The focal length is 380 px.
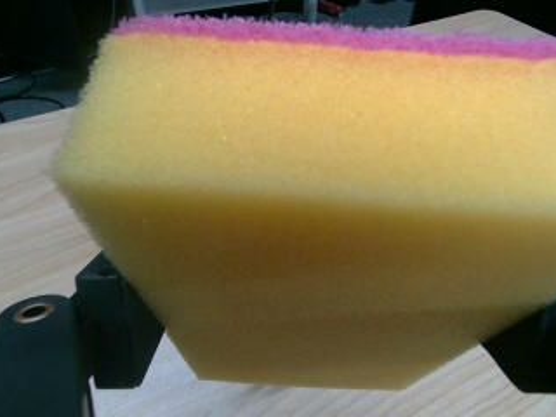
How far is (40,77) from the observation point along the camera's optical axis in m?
1.609

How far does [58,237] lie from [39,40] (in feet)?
5.074

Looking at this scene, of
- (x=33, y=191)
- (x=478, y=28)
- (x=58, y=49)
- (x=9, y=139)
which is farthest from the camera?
(x=58, y=49)

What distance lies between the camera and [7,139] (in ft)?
1.137

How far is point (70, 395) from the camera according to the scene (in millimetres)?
48

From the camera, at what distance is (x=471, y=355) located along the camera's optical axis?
0.755ft

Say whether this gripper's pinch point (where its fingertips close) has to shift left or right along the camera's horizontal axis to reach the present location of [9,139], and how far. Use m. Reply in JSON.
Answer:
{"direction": "left", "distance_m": 0.259}

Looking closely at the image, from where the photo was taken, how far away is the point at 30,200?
0.299 metres

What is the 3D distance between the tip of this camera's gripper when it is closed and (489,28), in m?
0.593

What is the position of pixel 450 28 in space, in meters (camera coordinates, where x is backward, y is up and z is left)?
(-0.545, 0.261, -0.250)

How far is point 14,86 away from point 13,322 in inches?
75.11

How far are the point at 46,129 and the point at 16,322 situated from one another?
361mm

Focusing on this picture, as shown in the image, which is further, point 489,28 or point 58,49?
point 58,49

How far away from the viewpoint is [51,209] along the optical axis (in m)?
0.293

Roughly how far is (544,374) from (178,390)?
0.617ft

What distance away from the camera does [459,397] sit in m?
0.214

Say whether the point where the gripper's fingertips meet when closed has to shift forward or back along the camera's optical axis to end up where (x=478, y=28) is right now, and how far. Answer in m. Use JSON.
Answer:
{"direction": "forward", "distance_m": 0.434}

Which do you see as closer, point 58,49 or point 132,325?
point 132,325

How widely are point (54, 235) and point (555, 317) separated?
0.984 ft

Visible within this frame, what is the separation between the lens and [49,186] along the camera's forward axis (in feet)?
1.014

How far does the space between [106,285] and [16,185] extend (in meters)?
0.307

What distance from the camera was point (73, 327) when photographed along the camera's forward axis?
61 mm

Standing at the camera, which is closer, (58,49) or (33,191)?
(33,191)

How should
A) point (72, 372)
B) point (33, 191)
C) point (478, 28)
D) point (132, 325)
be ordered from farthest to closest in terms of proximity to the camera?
point (478, 28)
point (33, 191)
point (132, 325)
point (72, 372)

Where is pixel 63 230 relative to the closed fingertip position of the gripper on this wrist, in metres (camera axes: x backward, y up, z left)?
(-0.167, -0.009, 0.170)

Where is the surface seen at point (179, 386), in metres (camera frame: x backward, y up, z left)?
(-0.211, -0.101, 0.055)

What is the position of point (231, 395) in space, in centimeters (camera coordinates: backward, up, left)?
(-21.0, -10.5, 2.6)
